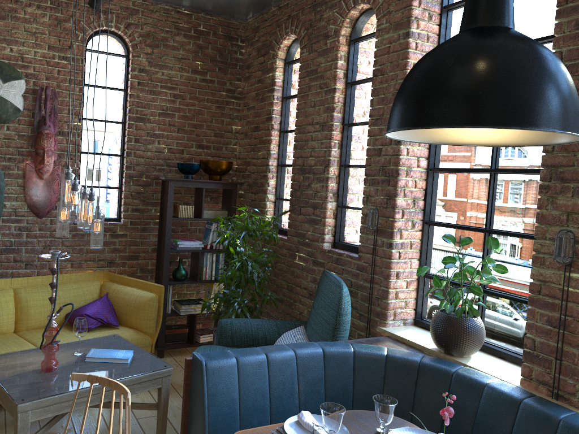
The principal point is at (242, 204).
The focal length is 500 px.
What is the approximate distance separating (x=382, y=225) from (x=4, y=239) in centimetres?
312

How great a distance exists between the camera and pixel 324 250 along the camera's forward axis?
3.76 metres

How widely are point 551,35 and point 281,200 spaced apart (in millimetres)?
2525

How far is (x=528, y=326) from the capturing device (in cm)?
231

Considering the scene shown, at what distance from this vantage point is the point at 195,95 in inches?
194

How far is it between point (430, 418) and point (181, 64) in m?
3.72

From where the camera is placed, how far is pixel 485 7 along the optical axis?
1391 mm

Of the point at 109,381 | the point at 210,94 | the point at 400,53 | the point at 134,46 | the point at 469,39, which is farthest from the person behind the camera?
the point at 210,94

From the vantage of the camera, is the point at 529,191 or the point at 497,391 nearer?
the point at 497,391

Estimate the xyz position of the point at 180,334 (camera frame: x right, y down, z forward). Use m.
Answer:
(-0.58, 1.25, 4.75)

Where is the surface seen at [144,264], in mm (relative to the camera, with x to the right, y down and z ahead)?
(-944, 581, 4819)

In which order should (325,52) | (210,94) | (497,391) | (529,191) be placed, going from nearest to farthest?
(497,391), (529,191), (325,52), (210,94)

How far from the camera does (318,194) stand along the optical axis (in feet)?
12.6

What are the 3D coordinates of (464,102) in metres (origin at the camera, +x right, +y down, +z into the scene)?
(0.56, -0.26, 1.25)

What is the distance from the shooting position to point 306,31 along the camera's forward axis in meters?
4.08

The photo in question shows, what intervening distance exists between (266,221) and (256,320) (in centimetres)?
79

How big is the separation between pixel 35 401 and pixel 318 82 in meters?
2.92

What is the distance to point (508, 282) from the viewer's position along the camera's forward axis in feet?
8.94

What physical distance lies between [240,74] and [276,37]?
2.35 feet

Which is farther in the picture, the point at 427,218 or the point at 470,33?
the point at 427,218

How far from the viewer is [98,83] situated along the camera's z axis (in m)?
4.63

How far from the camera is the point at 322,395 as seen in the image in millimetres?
2611

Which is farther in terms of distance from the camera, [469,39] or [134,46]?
[134,46]
